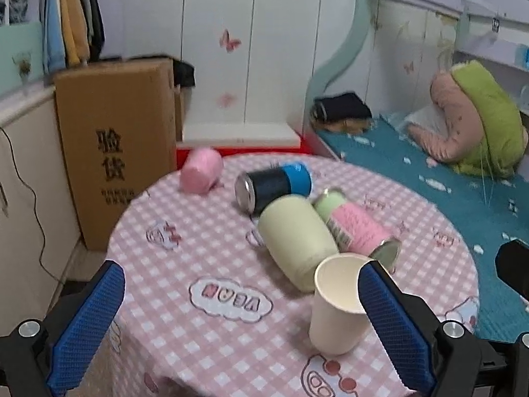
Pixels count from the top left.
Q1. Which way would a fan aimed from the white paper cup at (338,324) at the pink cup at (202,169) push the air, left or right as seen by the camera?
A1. left

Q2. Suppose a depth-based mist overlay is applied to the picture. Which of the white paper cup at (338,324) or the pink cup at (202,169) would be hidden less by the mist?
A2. the white paper cup

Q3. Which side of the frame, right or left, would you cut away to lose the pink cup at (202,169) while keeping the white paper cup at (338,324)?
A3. left

